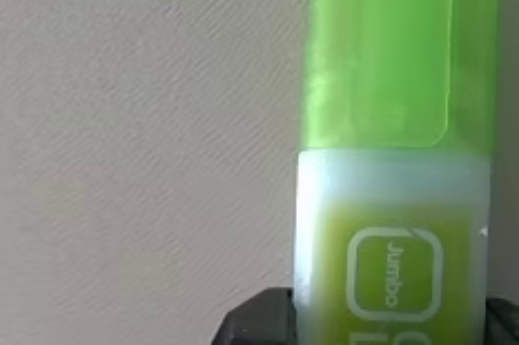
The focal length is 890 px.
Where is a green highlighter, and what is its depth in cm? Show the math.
Pixel: (397, 139)
Endpoints: (294, 281), (483, 288)
Size in pixels = sqrt((483 - 294)^2 + (288 - 281)^2) = 189 px
Actual size ≈ 2.3 cm
Depth = focal length * actual size / size in pixels = 890 * 2.3 / 189 = 10.8 cm
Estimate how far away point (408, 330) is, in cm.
10.8
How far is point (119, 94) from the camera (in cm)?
13.1
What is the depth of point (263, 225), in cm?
12.8
